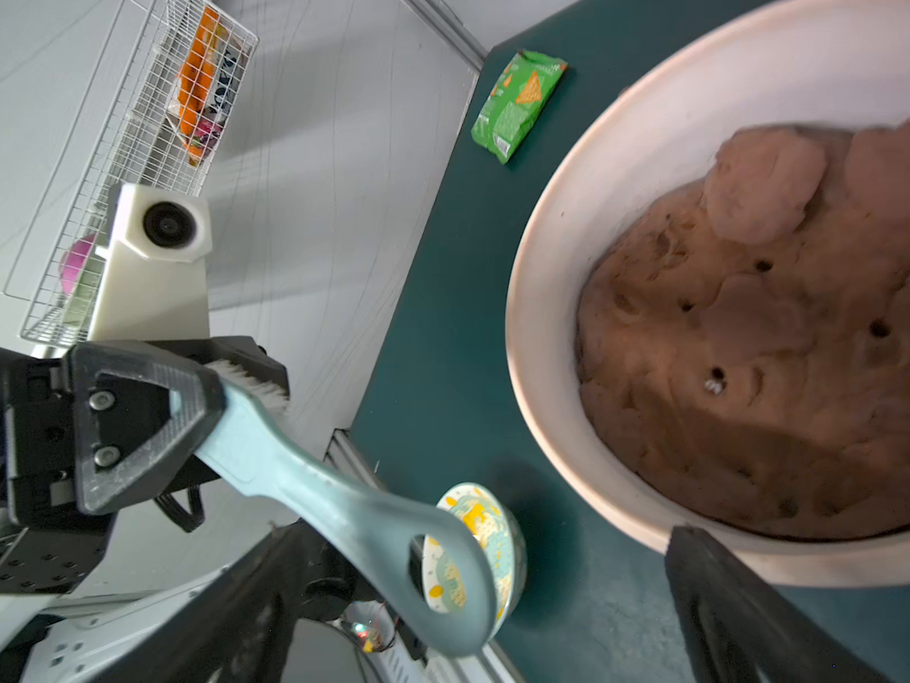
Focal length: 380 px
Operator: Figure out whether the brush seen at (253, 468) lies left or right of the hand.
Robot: left
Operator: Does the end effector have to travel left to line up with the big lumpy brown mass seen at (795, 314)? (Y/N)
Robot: N
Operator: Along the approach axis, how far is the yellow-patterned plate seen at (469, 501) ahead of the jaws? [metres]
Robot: 0.209 metres
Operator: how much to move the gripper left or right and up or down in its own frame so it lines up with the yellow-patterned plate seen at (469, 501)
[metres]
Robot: left 0.006 metres, then down 0.218 metres
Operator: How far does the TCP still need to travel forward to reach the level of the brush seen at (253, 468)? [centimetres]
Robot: 3.1 centimetres
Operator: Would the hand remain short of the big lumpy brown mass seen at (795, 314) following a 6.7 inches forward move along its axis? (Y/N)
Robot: N
